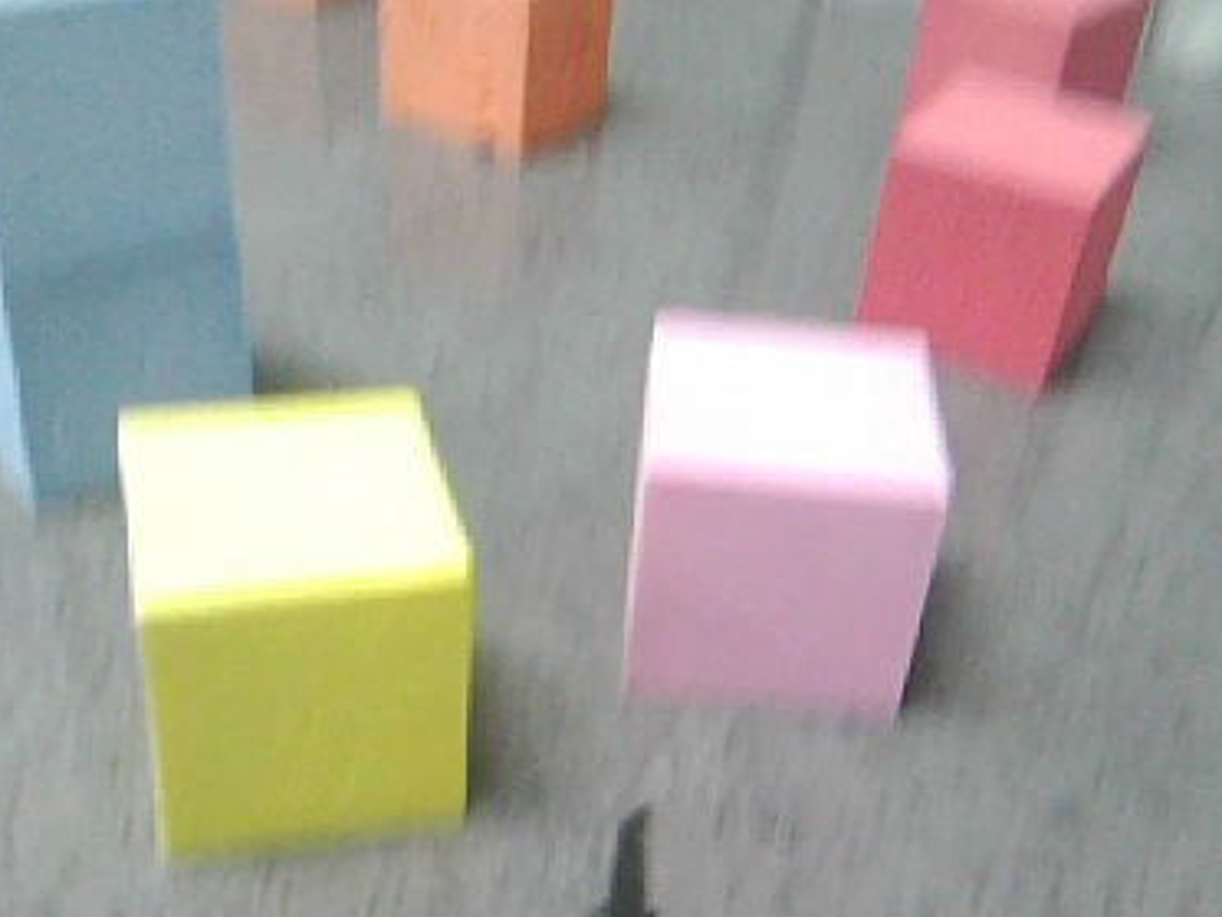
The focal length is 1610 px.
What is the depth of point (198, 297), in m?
0.398
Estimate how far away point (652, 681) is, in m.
0.362
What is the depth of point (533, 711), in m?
0.359
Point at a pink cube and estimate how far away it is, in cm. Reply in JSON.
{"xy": [796, 468], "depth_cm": 33.1}
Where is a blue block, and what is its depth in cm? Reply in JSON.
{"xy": [44, 18], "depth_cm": 33.8}
